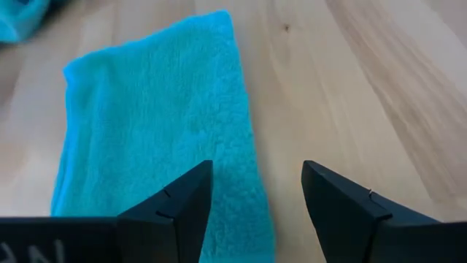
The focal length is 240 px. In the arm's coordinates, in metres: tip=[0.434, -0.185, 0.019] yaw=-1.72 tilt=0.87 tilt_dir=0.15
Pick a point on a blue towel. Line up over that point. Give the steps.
Blue towel: at (157, 115)
Spot straight below the gripper: (265, 183)
Offset right in the picture ~ -0.068 m
Offset up in the picture ~ 0.050 m
Picture right, in the arm's axes = (cos(yaw), sin(yaw)) = (cos(-1.72), sin(-1.72)) = (-0.149, -0.989)
Picture up, in the arm's axes = (-sin(yaw), cos(yaw)) = (0.989, -0.149)
Move = offset right * picture right + offset up * picture up = -0.068 * (-0.149, -0.989) + 0.050 * (0.989, -0.149) = (0.060, 0.060) m
New position = tip + move = (0.434, -0.185) + (0.060, 0.060) = (0.494, -0.125) m
Length of the move = sqrt(0.060**2 + 0.060**2) = 0.085 m
Lined up to begin with (within 0.02 m)? 0.085 >= 0.02, so no
